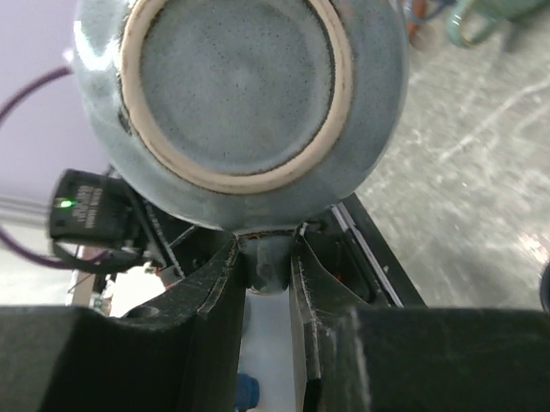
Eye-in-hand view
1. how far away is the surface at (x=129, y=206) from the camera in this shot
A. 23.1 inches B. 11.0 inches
B. 11.0 inches
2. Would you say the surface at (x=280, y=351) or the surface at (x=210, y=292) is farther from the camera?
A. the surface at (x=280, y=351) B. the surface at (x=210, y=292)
A. the surface at (x=280, y=351)
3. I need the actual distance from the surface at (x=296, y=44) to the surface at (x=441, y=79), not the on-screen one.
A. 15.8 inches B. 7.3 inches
A. 15.8 inches
